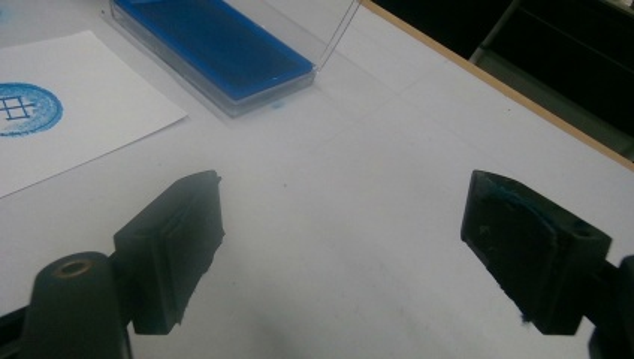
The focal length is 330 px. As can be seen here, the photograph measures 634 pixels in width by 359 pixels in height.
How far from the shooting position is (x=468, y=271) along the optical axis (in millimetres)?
188

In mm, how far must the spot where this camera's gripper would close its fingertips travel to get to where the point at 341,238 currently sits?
68

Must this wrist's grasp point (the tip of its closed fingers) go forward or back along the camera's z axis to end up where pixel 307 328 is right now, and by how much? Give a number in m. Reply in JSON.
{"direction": "forward", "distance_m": 0.027}

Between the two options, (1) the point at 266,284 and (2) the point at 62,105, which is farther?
(2) the point at 62,105

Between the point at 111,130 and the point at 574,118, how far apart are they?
69.15 inches

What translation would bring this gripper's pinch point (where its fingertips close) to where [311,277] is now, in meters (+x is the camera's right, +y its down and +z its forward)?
(-0.011, 0.038, 0.044)

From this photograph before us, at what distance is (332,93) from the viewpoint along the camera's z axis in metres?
0.27

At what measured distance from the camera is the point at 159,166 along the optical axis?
0.17m

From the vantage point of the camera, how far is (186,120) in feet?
0.65

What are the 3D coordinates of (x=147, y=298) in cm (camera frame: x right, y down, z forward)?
(-3.4, 2.4, 6.6)

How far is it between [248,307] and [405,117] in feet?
0.68

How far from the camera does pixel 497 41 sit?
4.758 ft

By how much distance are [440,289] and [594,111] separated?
1.66 m

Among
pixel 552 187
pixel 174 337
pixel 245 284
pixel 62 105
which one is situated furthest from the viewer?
pixel 552 187

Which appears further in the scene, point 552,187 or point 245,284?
point 552,187

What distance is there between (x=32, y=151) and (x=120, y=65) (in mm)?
86

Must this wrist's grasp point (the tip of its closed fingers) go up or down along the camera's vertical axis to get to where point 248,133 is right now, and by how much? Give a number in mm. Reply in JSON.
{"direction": "up", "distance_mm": 38}

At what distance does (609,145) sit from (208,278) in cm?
177.7

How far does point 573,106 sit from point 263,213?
1.70 metres

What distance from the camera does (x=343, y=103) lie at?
26.3cm

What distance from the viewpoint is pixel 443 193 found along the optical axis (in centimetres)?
22.7

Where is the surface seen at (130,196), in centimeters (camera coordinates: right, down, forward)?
(-8.8, 0.8, 15.4)

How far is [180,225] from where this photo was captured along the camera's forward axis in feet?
0.23

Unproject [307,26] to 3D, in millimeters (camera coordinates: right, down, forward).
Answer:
(-9, -162, 339)

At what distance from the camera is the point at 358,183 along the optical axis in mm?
208

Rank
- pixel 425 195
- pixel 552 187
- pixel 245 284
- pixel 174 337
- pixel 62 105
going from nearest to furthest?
pixel 174 337 → pixel 245 284 → pixel 62 105 → pixel 425 195 → pixel 552 187

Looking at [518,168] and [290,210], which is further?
[518,168]
